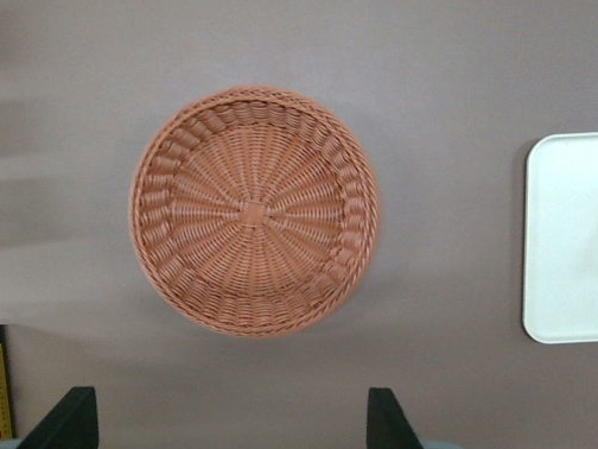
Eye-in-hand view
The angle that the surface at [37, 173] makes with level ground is 0°.
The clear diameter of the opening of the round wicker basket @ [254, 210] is 27.6 centimeters.
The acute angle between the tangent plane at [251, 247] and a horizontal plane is 1°.
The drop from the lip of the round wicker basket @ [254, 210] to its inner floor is 4.4 centimeters.
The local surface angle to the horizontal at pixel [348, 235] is 55°.
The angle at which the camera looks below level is 85°.
